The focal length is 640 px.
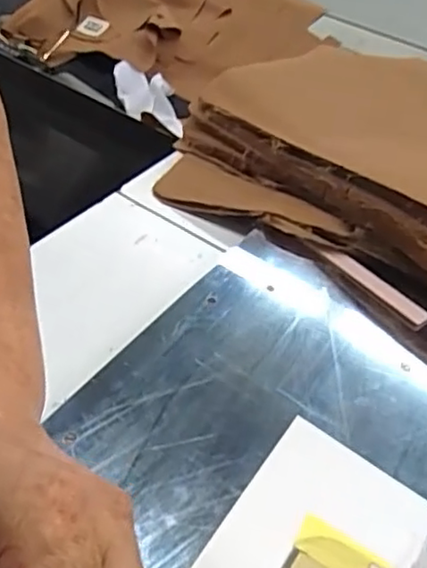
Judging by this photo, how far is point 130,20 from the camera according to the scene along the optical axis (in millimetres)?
1099

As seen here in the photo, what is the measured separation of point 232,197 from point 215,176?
5.0 cm

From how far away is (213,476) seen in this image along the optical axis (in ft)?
1.389

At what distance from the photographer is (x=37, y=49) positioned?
3.694 ft

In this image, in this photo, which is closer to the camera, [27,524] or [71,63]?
[27,524]

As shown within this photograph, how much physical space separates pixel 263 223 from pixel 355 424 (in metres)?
0.210

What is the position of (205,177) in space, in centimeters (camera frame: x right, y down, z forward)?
(-0.9, -11.3, 66.3)

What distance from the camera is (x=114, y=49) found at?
108.6 cm

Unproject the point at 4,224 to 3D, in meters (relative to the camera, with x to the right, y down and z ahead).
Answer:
(-0.100, -0.029, 0.302)

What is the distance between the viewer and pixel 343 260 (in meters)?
0.581

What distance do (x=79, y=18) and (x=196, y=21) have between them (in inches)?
8.83

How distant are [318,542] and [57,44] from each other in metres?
0.996

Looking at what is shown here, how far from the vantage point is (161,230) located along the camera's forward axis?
622 millimetres

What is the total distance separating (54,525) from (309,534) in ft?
0.830

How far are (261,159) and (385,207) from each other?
146mm

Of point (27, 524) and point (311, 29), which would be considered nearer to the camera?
point (27, 524)

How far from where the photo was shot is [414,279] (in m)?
0.564

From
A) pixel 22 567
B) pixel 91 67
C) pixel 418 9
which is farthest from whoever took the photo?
pixel 418 9

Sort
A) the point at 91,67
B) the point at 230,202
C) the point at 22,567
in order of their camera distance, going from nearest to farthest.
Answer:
the point at 22,567, the point at 230,202, the point at 91,67

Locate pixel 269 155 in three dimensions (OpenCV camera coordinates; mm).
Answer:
(56, -130, 634)

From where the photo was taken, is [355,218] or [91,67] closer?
[355,218]

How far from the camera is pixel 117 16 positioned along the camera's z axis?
3.637 feet

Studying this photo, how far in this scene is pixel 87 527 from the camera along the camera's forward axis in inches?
7.62
